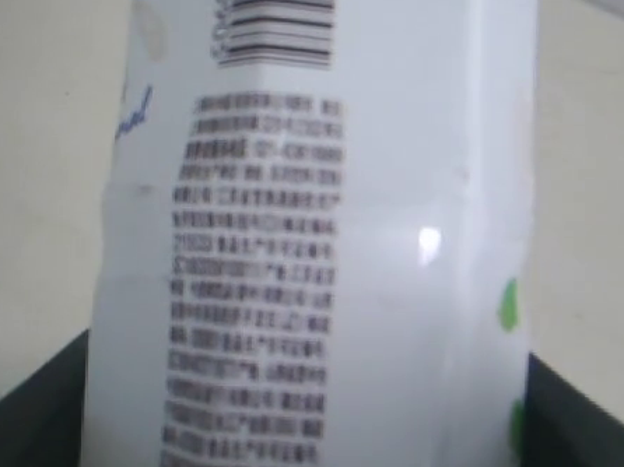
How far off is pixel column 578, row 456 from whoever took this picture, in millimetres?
About 75 millimetres from the camera.
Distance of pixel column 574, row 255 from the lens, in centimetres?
It's about 28.9 centimetres away.
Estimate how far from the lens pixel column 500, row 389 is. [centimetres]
I'd say 7.9 centimetres.
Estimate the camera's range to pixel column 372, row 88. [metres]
The depth is 0.072 metres.
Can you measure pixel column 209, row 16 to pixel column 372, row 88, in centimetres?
Approximately 2.0 centimetres.
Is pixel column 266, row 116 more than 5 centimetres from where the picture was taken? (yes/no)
Yes
